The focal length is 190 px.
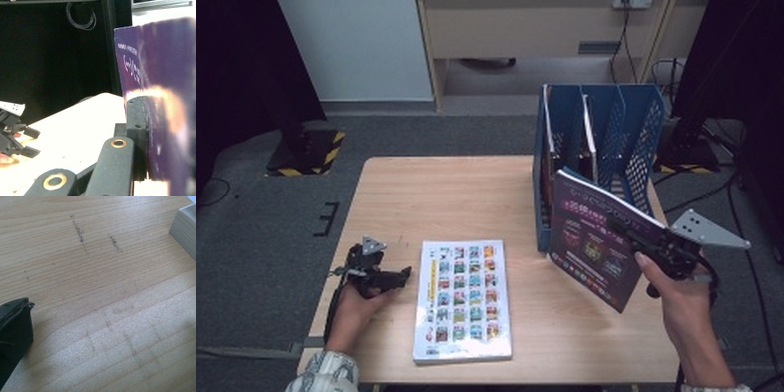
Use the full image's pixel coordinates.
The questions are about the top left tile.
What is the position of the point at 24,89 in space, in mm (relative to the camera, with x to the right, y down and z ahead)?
(-536, -66, 1554)

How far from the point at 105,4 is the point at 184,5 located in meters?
0.63

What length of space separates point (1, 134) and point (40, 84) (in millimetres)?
1188

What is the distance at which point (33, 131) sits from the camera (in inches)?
22.89

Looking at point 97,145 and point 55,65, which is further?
point 55,65

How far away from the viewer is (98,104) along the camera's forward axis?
0.73 metres

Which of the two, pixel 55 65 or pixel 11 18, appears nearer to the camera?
pixel 11 18

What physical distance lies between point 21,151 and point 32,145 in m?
0.07

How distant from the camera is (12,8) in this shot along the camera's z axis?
1365 millimetres

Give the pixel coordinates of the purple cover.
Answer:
[158, 83]

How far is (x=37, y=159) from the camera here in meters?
0.49

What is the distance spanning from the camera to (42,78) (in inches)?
63.85

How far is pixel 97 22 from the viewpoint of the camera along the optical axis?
1.73 metres

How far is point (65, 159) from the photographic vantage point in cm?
47.6

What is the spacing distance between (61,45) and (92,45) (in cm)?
29.6

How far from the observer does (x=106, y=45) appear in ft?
5.85

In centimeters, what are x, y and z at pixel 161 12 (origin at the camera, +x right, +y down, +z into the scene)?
(53.7, -72.0, 155.9)

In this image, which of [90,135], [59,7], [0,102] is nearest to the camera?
[0,102]
